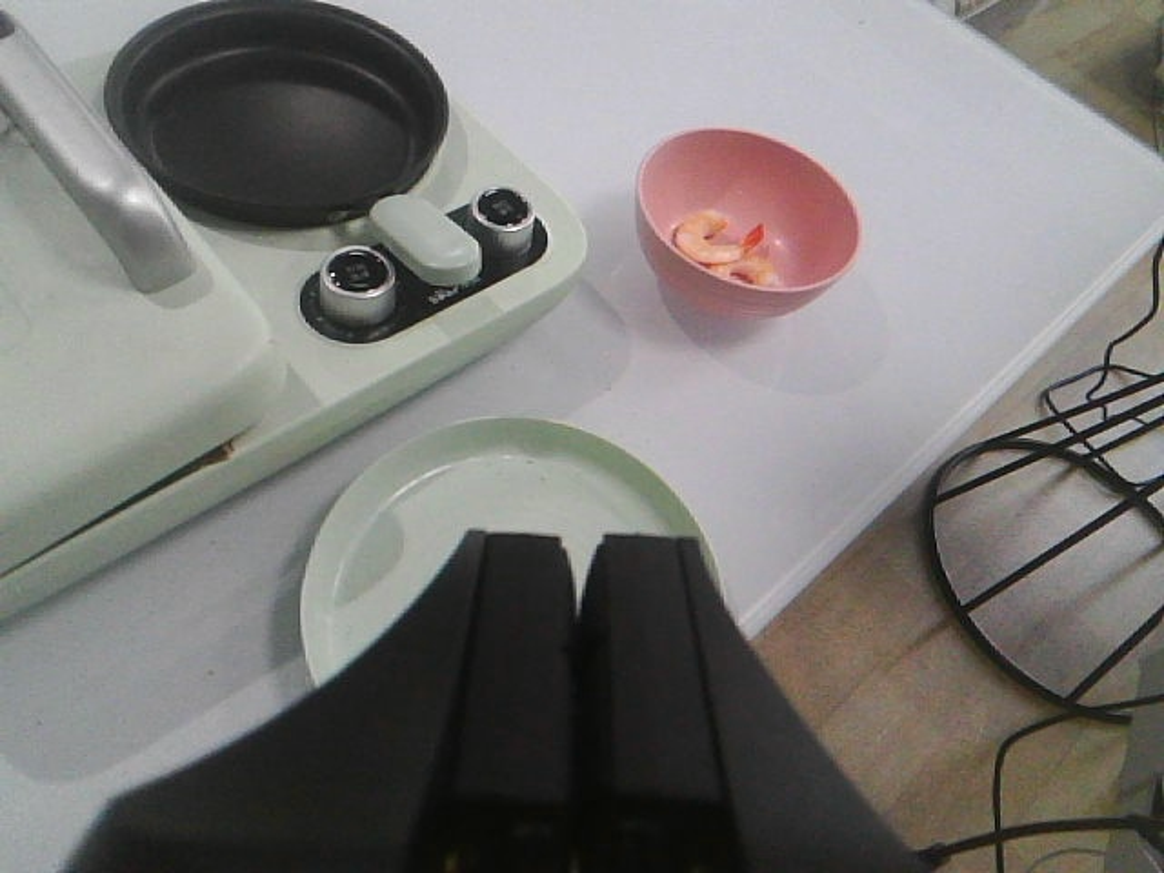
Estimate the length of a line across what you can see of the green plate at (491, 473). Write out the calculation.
Physical span ≈ 16.9 cm
Edges: (306, 578), (655, 474)
Span in pixels = √((655 - 306)² + (578 - 474)²) = 364 px
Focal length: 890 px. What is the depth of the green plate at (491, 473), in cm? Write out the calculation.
Distance from the camera = focal length × physical span / span in pixels = 890 × 16.9 / 364 = 41.3 cm
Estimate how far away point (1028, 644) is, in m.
1.376
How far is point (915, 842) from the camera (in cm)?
117.2
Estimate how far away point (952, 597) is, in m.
1.372
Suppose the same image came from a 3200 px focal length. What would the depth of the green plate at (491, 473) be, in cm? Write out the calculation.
Distance from the camera = focal length × physical span / span in pixels = 3200 × 16.9 / 364 = 148.6 cm
